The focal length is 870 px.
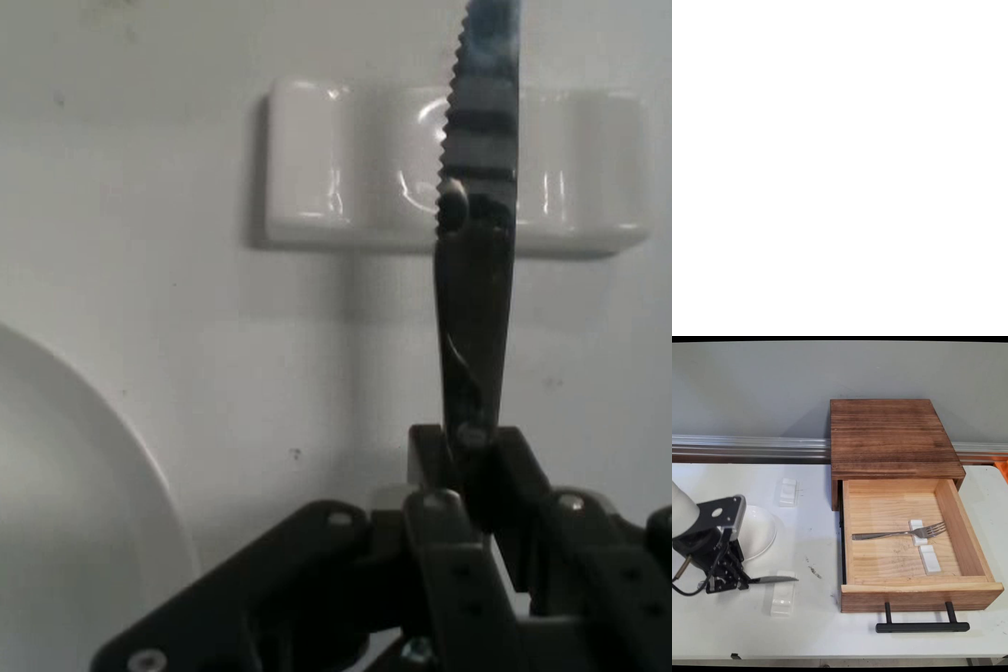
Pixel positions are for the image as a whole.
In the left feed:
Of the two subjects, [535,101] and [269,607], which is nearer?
[269,607]

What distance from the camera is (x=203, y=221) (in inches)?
9.81

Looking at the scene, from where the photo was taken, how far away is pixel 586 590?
11.3cm

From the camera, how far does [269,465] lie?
24.9 cm

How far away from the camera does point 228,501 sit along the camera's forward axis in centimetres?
24.7

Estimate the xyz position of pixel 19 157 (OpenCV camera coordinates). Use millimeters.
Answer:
(-89, -50, 245)

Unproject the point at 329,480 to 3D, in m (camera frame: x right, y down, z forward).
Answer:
(-0.002, 0.041, 0.250)

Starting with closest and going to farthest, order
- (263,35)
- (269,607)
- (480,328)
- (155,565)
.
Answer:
(269,607) → (480,328) → (155,565) → (263,35)

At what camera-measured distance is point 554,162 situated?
24.3cm

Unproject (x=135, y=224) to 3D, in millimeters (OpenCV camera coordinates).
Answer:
(-57, -32, 247)

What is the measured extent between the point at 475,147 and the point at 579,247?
0.089 metres

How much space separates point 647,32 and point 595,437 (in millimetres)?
120

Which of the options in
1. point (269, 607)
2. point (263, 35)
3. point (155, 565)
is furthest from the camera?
point (263, 35)

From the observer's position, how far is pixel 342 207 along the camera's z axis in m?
0.237

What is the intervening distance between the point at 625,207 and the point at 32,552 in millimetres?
186

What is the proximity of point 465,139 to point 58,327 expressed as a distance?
0.432ft

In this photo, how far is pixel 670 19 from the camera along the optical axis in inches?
10.36

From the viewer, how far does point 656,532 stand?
0.136m

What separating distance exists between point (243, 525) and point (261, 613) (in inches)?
5.26

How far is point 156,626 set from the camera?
0.356 feet

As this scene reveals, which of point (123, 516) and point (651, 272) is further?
point (651, 272)

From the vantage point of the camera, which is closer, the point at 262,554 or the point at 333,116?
the point at 262,554
